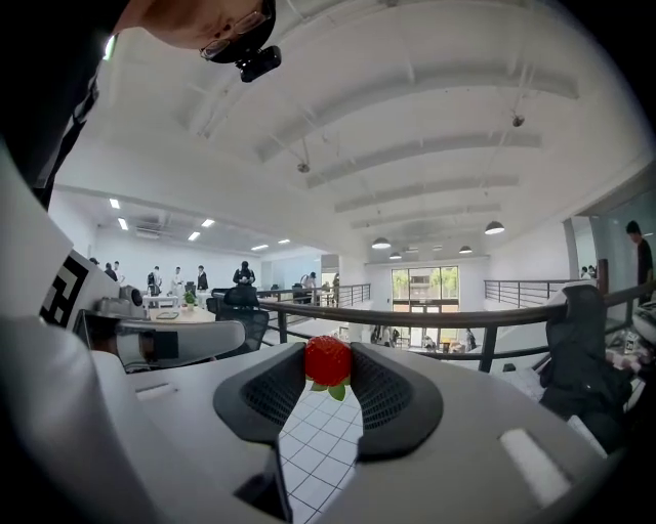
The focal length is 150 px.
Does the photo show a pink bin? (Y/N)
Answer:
N
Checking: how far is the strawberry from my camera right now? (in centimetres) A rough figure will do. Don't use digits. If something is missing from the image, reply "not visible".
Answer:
nine centimetres
